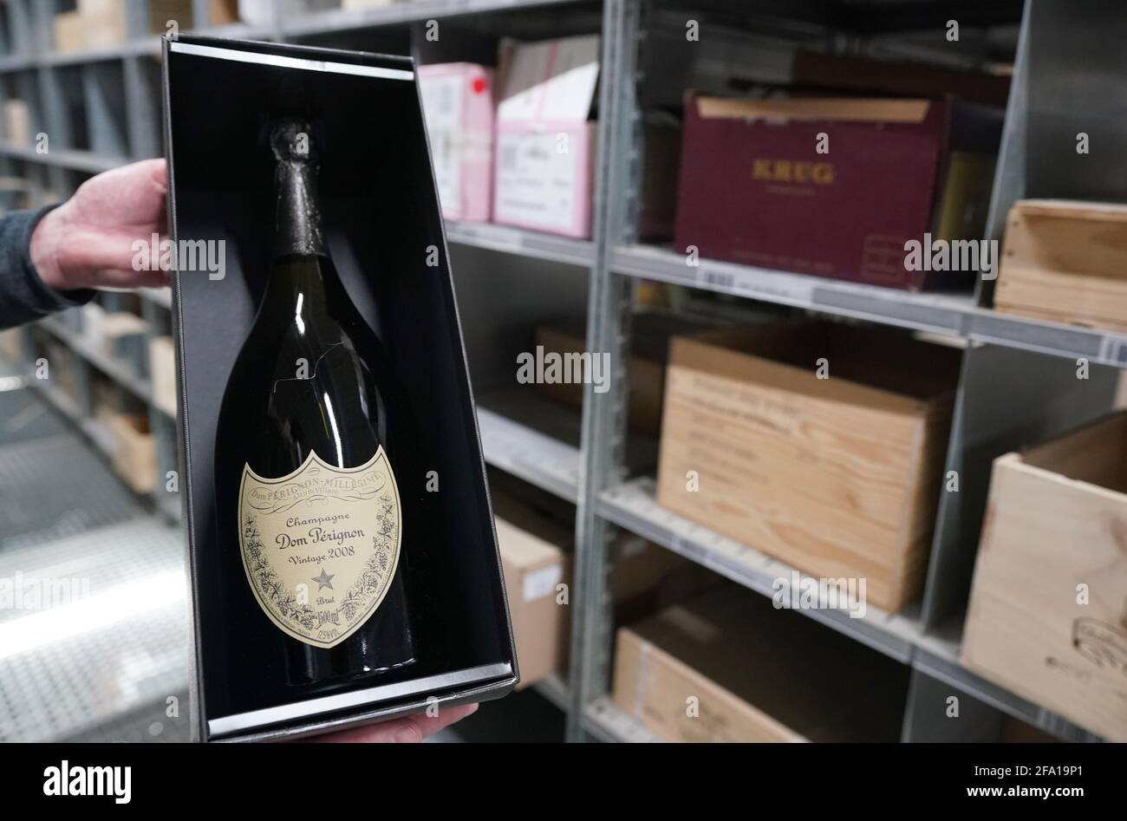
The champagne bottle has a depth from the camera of 56.6 cm.
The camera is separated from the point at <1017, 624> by 67.9 cm.
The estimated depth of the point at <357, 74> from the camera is 57.5 cm.
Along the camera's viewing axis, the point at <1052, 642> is 66.2 cm out.
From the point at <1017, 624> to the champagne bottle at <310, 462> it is 44.8 cm.
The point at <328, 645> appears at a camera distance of 55.6 cm.
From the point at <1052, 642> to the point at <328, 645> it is 43.7 cm.
